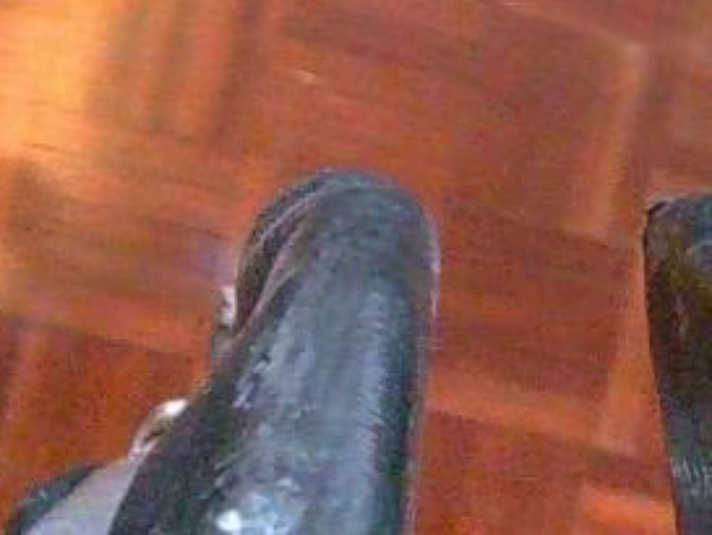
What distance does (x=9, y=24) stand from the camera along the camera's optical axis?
2.160 ft

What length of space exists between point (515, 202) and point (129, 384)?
27.0 cm

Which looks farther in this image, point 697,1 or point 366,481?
point 697,1

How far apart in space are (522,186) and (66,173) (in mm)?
288

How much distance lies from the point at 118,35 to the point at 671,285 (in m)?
0.615

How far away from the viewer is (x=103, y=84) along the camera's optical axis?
66.2cm

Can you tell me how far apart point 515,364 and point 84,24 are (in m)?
0.349

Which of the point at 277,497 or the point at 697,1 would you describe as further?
the point at 697,1

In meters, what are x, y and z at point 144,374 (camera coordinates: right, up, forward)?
(-0.131, -0.066, 0.678)

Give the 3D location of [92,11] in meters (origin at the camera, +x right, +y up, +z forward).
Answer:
(-0.164, 0.160, 0.659)

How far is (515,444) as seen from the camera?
0.692 meters

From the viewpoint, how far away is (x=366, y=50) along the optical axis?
66.6 cm

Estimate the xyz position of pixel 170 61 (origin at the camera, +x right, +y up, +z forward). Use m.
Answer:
(-0.116, 0.130, 0.662)

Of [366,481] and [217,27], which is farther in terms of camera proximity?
[217,27]

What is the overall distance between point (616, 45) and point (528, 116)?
0.077m

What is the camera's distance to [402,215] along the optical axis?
86 mm

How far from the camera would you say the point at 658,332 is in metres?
0.097

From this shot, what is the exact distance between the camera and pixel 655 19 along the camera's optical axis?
67.2 centimetres

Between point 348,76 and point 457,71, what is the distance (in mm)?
71

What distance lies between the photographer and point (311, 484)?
59mm

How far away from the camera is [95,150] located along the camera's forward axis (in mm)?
665
